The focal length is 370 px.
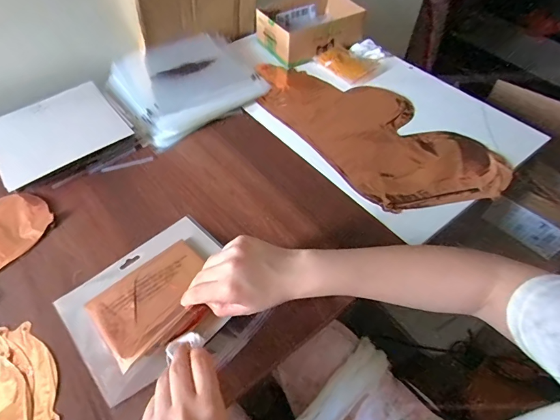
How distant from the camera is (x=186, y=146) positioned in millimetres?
596

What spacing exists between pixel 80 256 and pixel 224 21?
22.45 inches

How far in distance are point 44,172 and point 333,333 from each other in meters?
0.493

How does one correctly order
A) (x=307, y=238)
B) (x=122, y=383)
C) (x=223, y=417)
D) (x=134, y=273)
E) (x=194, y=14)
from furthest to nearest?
(x=194, y=14) → (x=307, y=238) → (x=134, y=273) → (x=122, y=383) → (x=223, y=417)

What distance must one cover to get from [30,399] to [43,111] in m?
0.450

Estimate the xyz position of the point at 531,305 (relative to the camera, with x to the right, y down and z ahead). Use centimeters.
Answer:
(21.5, 8.2, 33.4)

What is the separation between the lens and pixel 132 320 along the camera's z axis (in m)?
0.389

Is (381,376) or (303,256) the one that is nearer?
(303,256)

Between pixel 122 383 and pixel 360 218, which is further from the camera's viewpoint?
pixel 360 218

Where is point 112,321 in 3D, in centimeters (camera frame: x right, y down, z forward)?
(-18.3, 12.2, 38.8)

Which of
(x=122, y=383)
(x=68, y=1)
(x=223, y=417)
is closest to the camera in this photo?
(x=223, y=417)

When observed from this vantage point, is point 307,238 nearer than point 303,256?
No

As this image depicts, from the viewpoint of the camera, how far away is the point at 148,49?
2.280 ft

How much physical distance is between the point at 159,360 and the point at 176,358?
0.227 ft

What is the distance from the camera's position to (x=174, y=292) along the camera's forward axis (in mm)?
415

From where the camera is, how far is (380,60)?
30.73 inches

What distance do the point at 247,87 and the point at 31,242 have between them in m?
0.432

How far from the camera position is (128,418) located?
1.169 ft

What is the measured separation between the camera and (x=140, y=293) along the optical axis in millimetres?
415

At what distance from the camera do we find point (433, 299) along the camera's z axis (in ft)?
1.259

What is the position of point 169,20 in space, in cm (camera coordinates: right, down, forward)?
(-21.0, -35.8, 67.9)

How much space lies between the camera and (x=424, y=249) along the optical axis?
0.392m

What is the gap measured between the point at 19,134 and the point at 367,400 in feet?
2.137
